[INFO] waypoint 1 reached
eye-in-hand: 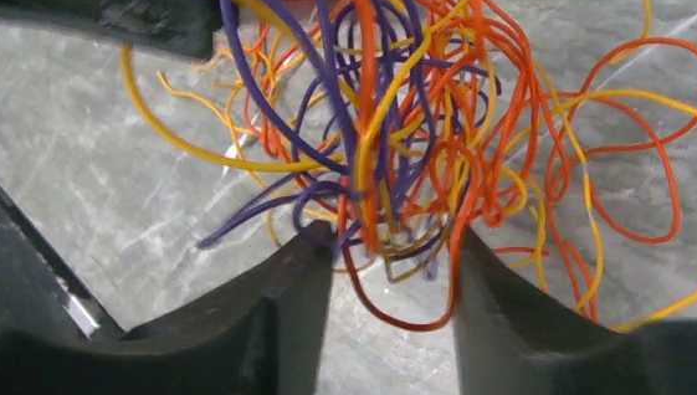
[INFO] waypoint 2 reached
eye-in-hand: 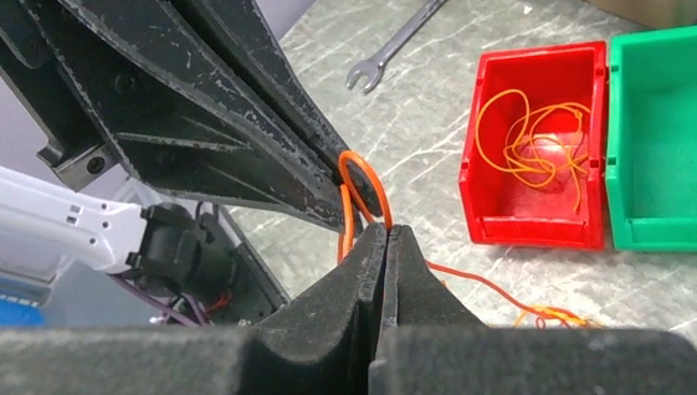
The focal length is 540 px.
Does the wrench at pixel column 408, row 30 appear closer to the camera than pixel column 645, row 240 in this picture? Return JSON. {"value": false}
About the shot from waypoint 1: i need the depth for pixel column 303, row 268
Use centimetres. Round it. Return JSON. {"value_cm": 11}
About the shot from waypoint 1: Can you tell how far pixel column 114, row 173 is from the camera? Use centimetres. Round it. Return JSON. {"value_cm": 33}
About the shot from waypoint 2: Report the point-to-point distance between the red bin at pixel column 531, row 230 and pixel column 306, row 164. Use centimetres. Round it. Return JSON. {"value_cm": 36}
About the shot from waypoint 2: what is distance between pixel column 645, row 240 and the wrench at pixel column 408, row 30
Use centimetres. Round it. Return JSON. {"value_cm": 41}
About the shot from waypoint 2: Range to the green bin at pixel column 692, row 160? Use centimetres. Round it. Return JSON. {"value_cm": 44}
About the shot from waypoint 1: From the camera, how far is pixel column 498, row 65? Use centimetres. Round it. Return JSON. {"value_cm": 22}
